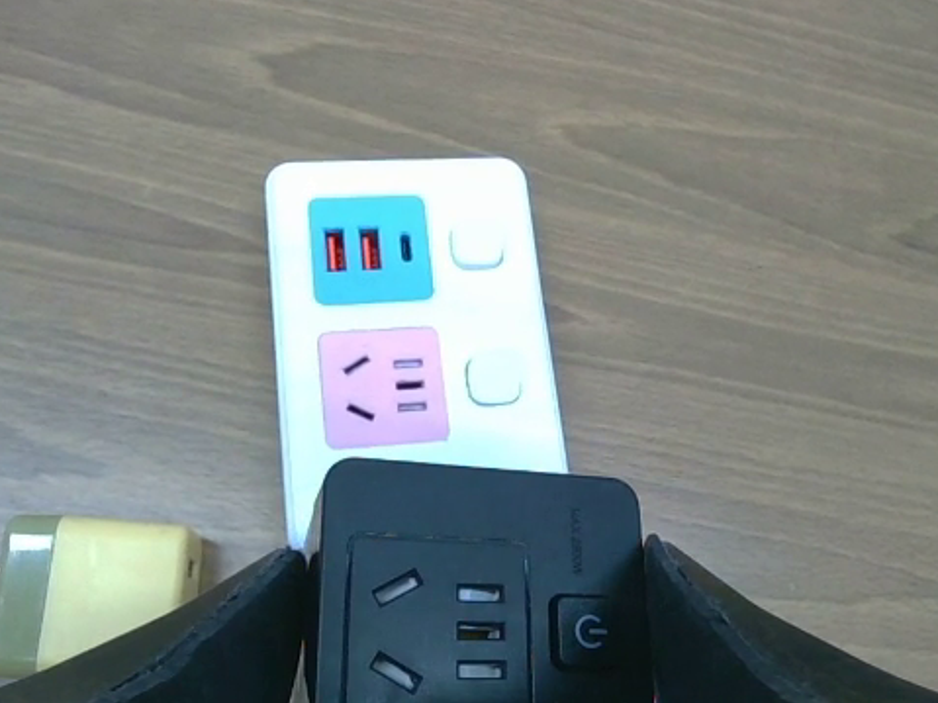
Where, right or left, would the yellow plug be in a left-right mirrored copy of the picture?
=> right
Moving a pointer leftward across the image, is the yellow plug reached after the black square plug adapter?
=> yes
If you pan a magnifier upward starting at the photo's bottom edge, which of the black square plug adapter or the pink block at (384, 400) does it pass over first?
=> the black square plug adapter
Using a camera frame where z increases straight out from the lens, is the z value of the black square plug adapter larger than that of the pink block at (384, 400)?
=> no
